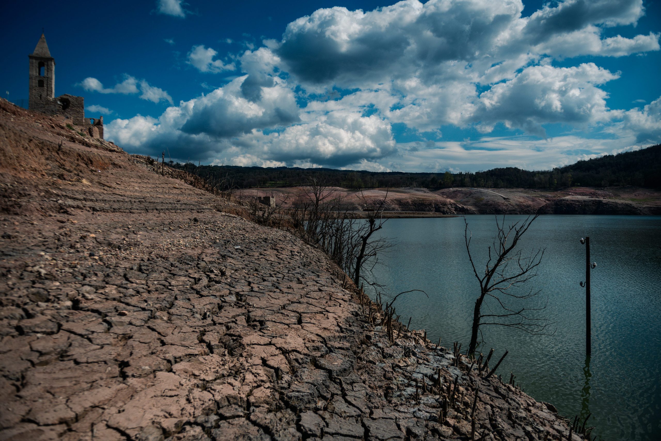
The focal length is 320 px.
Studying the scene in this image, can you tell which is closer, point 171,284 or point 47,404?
point 47,404

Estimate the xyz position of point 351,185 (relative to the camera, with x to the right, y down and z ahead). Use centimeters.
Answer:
(411, -698, 6462)

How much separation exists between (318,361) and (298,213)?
11016mm

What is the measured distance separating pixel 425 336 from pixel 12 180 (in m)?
8.55

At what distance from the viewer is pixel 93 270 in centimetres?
448

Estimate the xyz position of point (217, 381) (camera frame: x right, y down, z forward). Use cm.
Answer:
(-107, 153, 305)

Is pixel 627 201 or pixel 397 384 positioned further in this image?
pixel 627 201

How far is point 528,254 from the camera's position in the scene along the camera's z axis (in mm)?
20562

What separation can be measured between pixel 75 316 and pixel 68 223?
3.53 m

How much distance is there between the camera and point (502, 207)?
237 feet

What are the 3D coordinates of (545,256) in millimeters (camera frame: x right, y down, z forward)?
(13162, 2211, 19750)

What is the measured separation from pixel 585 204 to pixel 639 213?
879 centimetres

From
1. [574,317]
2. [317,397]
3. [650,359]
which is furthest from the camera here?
[574,317]

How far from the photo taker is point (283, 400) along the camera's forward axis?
3074 mm

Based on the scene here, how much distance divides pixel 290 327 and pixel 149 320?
5.64 feet

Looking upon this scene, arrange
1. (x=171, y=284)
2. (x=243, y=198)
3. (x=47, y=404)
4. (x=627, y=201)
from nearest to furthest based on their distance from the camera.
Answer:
(x=47, y=404) → (x=171, y=284) → (x=243, y=198) → (x=627, y=201)

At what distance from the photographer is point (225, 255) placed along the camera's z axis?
22.7ft

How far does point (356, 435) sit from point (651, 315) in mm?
13265

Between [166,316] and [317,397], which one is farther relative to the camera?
[166,316]

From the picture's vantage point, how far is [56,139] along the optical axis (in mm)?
9992

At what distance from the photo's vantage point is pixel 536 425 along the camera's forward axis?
386cm

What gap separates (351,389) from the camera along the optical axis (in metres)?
3.53

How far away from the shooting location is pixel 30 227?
17.2 ft
